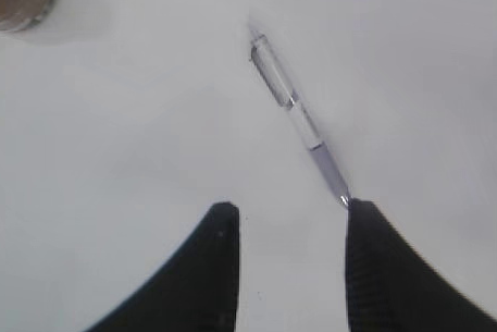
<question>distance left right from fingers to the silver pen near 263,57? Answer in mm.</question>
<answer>17 millimetres left</answer>
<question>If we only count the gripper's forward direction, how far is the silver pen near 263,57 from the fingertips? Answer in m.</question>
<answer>roughly 0.242 metres</answer>
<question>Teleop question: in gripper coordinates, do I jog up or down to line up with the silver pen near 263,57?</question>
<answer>down</answer>
